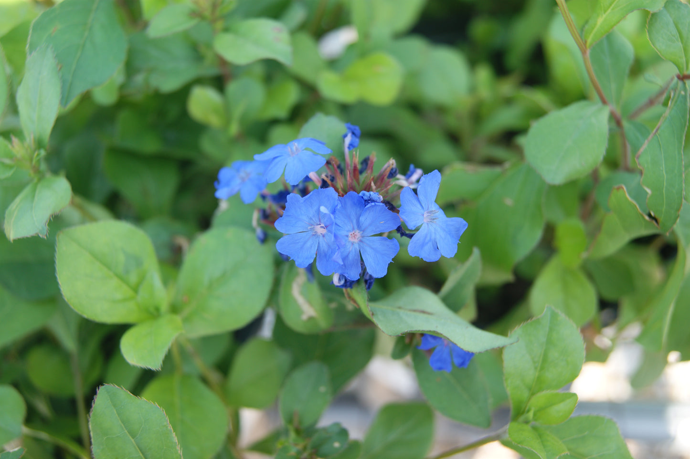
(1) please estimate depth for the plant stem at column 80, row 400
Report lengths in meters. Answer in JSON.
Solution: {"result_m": 0.224}
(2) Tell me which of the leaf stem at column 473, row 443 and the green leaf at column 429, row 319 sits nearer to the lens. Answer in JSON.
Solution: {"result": "green leaf"}
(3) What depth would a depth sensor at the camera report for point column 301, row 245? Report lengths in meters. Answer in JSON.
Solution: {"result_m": 0.154}
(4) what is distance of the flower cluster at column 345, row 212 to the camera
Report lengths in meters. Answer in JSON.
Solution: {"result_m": 0.150}
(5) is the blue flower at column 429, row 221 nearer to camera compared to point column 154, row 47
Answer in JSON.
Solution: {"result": true}
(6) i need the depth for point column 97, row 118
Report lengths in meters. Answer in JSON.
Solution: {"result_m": 0.259}
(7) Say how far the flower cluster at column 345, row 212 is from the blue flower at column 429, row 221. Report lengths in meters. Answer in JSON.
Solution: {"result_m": 0.020}
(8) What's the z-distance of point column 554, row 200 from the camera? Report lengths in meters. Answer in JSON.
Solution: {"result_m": 0.230}
